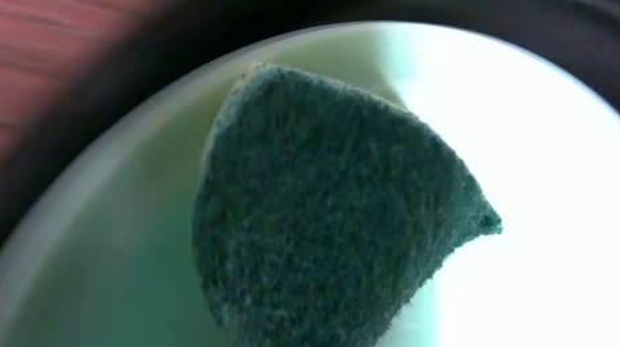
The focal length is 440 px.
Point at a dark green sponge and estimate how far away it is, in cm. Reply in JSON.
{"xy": [341, 204], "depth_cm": 7.3}
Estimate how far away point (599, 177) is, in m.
0.136
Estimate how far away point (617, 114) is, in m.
0.144
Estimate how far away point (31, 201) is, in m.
0.089
